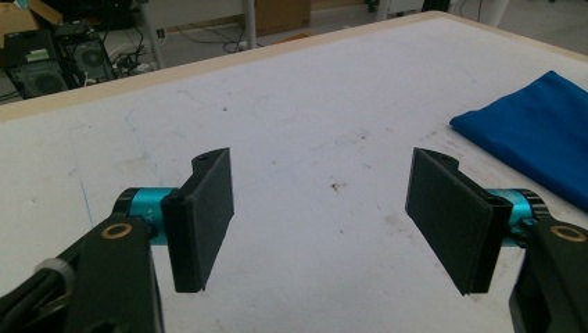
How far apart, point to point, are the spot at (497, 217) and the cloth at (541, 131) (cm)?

about 32.0 centimeters

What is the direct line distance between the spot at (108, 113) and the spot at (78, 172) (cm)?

about 9.2 centimeters

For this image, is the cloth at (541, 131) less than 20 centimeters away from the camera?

no

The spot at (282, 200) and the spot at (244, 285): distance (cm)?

about 7.2 centimeters

